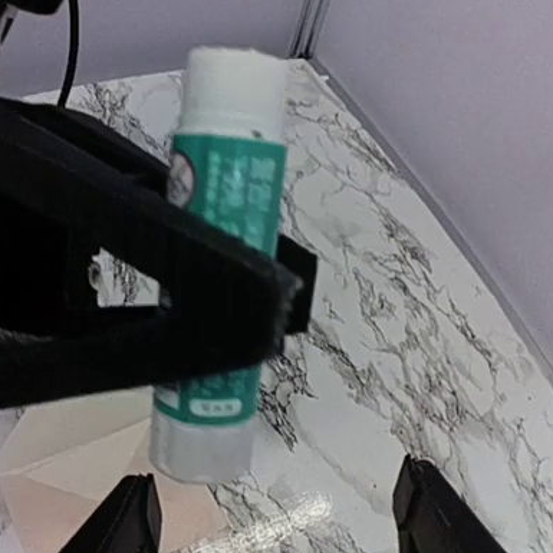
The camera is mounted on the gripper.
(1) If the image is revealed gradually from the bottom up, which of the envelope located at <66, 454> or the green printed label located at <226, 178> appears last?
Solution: the green printed label
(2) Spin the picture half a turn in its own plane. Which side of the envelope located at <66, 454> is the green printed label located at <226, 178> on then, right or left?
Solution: left
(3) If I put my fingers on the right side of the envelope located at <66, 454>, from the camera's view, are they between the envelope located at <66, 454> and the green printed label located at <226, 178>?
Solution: yes
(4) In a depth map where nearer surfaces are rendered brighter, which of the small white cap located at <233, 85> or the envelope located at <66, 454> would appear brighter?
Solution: the small white cap
